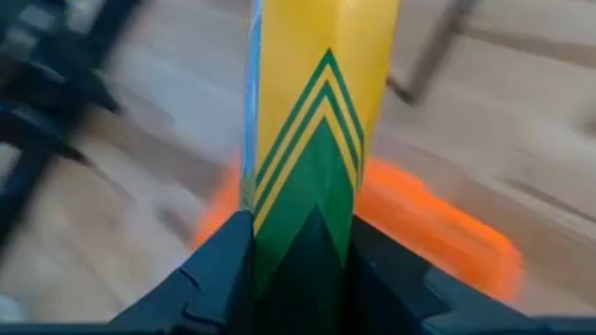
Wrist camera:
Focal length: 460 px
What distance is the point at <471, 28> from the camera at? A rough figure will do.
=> 36 cm from the camera.
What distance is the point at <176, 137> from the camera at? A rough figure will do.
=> It's 49 cm away.
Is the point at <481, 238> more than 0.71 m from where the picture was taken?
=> no
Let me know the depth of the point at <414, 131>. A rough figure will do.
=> 36 cm from the camera.
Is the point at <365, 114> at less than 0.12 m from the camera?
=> yes
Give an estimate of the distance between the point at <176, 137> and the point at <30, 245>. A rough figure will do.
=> I get 27 cm.
